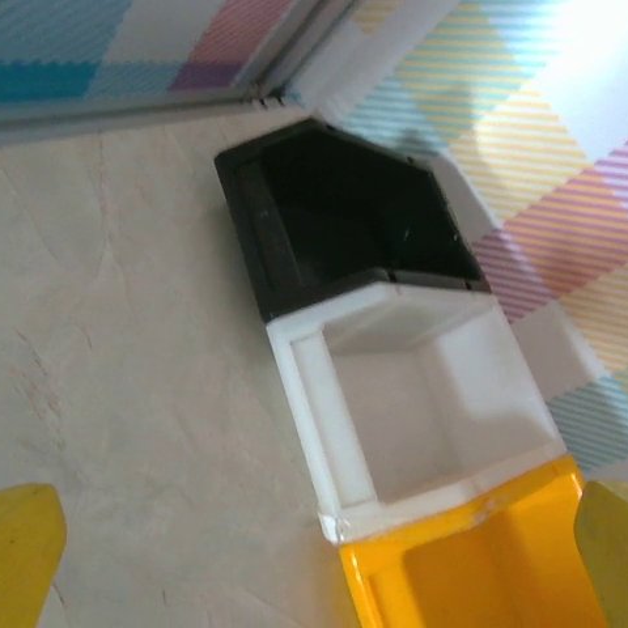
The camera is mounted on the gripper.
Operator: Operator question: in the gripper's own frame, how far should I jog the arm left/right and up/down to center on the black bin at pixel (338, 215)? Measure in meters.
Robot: Right by 0.020m, down by 0.039m
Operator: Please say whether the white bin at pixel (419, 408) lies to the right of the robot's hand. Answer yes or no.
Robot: Yes
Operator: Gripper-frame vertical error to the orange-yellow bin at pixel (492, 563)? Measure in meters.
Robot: Down by 0.241m
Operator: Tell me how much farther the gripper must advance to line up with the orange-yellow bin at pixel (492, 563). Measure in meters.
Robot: 0.177m
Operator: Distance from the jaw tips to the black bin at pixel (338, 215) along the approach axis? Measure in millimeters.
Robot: 350mm
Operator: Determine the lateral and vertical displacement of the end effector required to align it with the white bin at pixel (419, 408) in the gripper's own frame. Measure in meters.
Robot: Right by 0.081m, down by 0.165m
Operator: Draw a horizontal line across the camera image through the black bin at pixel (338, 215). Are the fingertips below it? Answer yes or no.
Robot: Yes
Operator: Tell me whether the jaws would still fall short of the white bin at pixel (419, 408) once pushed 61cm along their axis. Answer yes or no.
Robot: No
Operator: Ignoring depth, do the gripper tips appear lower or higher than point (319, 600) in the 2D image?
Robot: Higher
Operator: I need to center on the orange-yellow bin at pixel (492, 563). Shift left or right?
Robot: Right
